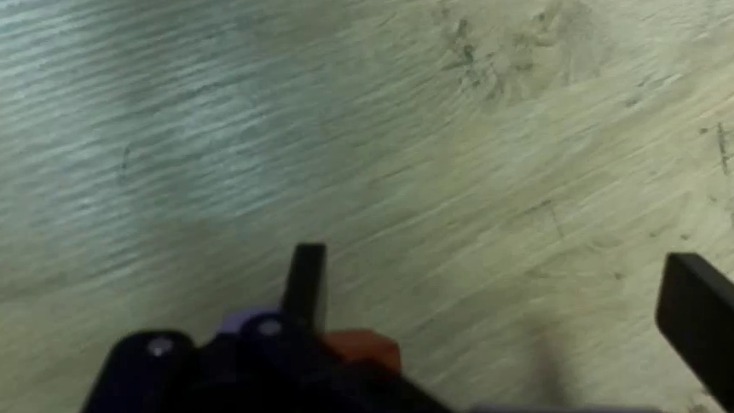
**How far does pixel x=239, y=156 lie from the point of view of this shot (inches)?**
8.4

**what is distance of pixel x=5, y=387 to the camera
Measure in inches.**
7.4

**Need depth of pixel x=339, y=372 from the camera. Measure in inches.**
3.7

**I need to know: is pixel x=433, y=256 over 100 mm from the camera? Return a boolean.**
True

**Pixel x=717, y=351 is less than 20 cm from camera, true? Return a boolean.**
True

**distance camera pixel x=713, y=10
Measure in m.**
0.274

